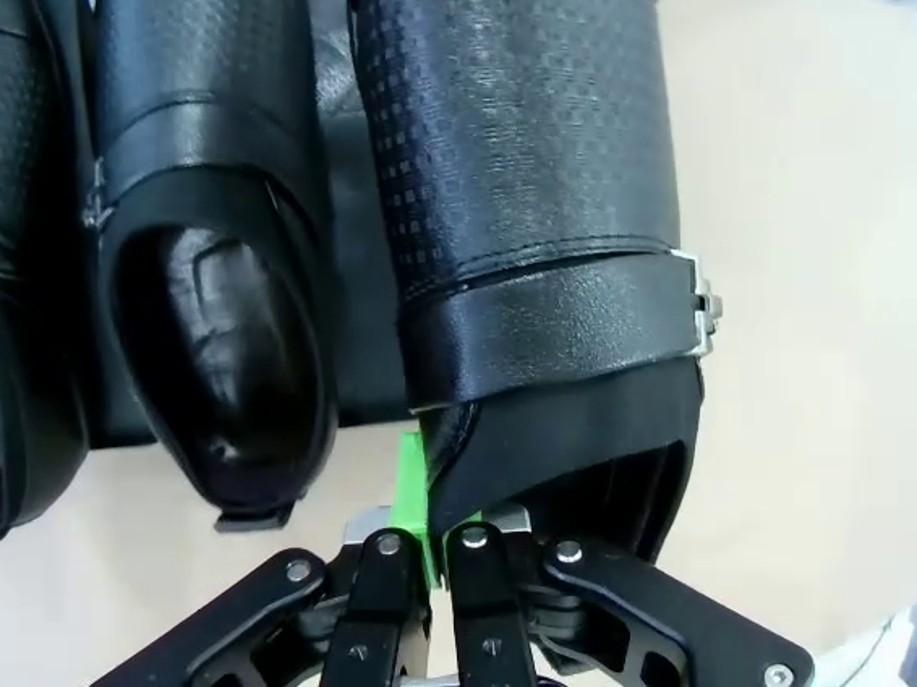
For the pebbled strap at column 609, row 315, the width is 19 mm.
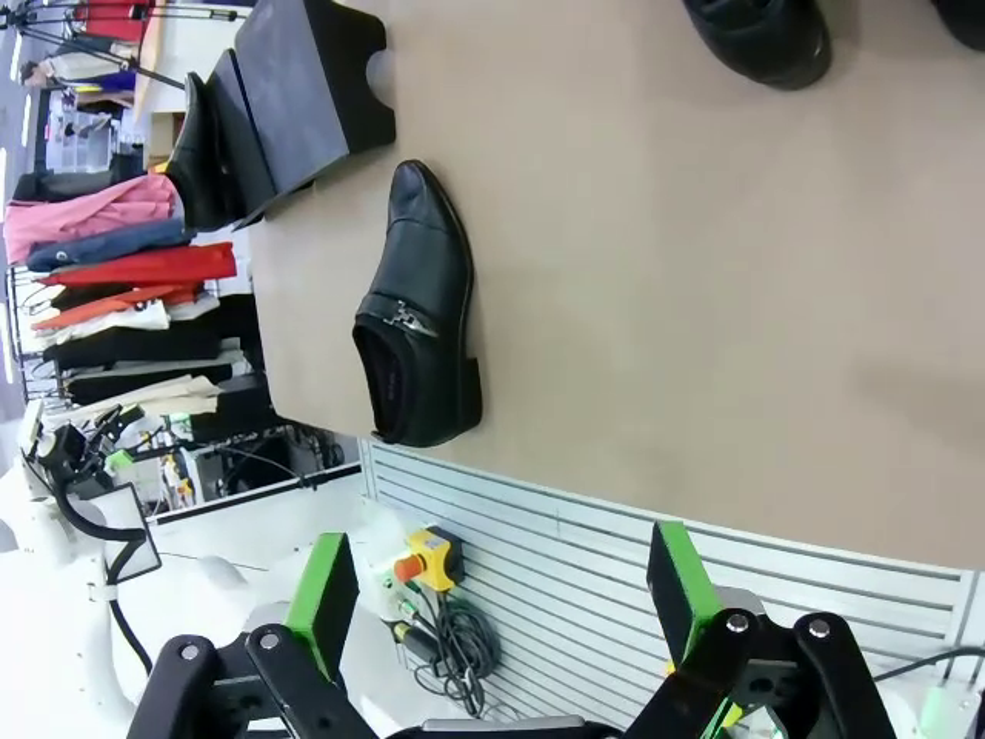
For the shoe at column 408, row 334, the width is 99 mm.
